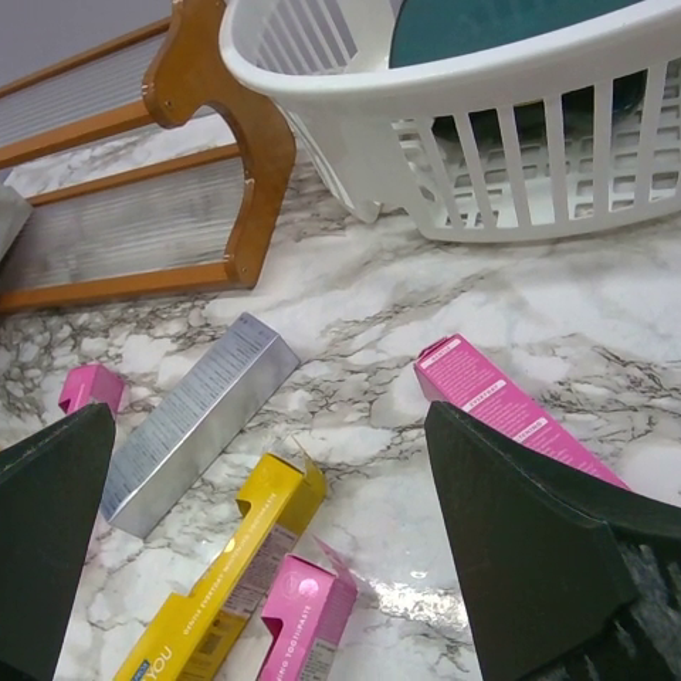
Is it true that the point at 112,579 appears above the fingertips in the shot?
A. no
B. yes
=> A
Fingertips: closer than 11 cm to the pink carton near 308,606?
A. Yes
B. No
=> B
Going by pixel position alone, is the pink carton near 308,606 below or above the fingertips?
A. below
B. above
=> A
